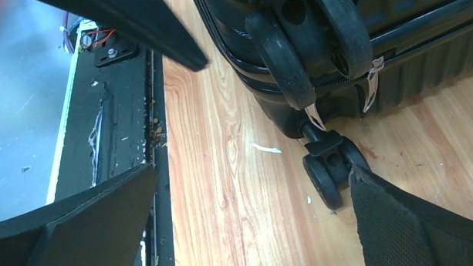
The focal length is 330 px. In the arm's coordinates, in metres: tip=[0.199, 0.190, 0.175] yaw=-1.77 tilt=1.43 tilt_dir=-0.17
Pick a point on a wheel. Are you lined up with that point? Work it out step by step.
Wheel: pixel (315, 169)
Going straight down, the gripper lands at: (297, 249)
Error right in the picture ≈ 0.025 m
Error up in the picture ≈ 0.050 m
Picture right, in the arm's axes = (cos(yaw), sin(yaw)) = (cos(-1.77), sin(-1.77)) = (-0.198, -0.980)
Picture up, in the arm's axes = (-sin(yaw), cos(yaw)) = (0.980, -0.198)
Move = error right · picture right + error up · picture up = 0.025 · (-0.198, -0.980) + 0.050 · (0.980, -0.198) = (0.044, -0.034) m
Goal = tip + move = (0.199, 0.190) + (0.044, -0.034) = (0.243, 0.156) m
Length of the move = √(0.044² + (-0.034)²) = 0.056 m
Lined up (within 0.02 m)? 0.056 ≥ 0.02, so no
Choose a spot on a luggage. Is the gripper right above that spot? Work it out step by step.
Luggage: pixel (345, 24)
Going straight down, the gripper lands at: (297, 249)
Error right in the picture ≈ 0.049 m
Error up in the picture ≈ 0.046 m
Picture right, in the arm's axes = (cos(yaw), sin(yaw)) = (cos(-1.77), sin(-1.77)) = (-0.198, -0.980)
Picture up, in the arm's axes = (-sin(yaw), cos(yaw)) = (0.980, -0.198)
Move = error right · picture right + error up · picture up = 0.049 · (-0.198, -0.980) + 0.046 · (0.980, -0.198) = (0.035, -0.057) m
Goal = tip + move = (0.199, 0.190) + (0.035, -0.057) = (0.234, 0.133) m
Length of the move = √(0.035² + (-0.057)²) = 0.067 m
Lined up (within 0.02 m)? 0.067 ≥ 0.02, so no
